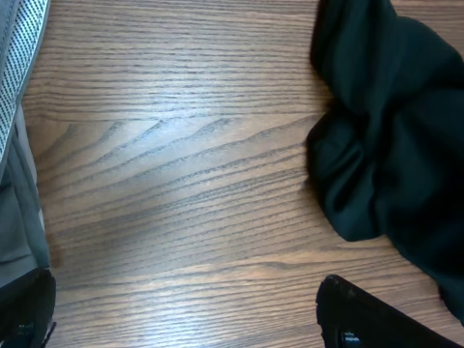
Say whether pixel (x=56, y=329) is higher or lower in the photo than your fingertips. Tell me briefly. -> In the photo, pixel (x=56, y=329) appears lower than the fingertips.
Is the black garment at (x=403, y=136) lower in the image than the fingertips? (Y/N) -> N.
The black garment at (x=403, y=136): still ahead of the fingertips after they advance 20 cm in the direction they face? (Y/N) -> N
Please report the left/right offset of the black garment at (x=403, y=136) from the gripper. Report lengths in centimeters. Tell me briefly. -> That's 16.2 cm to the right.
